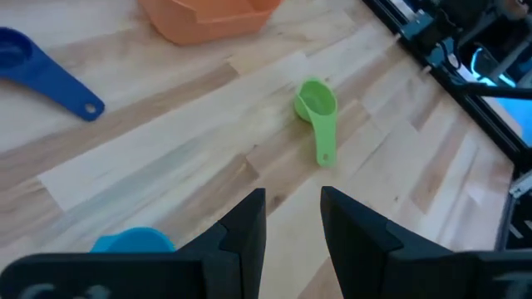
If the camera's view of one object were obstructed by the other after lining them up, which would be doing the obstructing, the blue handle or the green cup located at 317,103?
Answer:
the blue handle
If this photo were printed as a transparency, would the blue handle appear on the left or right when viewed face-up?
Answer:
left
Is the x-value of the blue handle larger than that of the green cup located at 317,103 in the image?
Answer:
no
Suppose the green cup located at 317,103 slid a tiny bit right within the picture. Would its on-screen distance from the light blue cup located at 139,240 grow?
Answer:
yes
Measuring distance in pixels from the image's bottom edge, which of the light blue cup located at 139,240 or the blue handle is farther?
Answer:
the blue handle
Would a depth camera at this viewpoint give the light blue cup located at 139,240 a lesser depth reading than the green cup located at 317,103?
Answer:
yes
